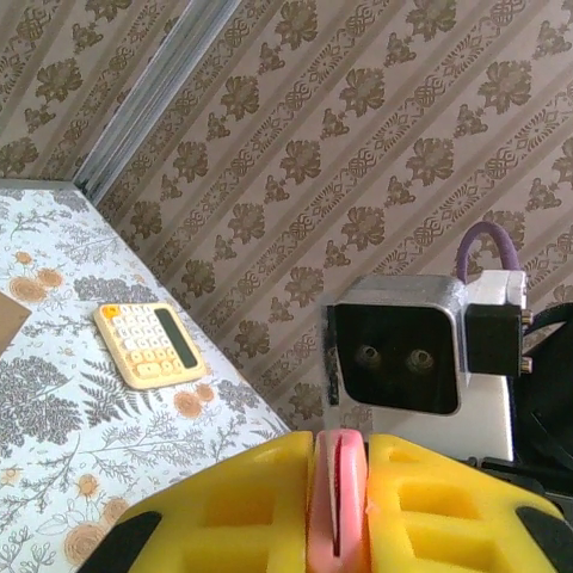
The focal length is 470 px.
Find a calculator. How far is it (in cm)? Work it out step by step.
Pixel: (154, 352)
Edge pixels: (131, 304), (171, 385)
Apparent span = √((171 - 131)² + (385 - 304)²) = 90 px
True span ≈ 12.5 cm
Depth = focal length × true span / apparent span = 470 × 12.5 / 90 = 65.3 cm
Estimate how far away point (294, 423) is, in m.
0.798
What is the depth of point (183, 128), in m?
0.764
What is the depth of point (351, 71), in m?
0.668
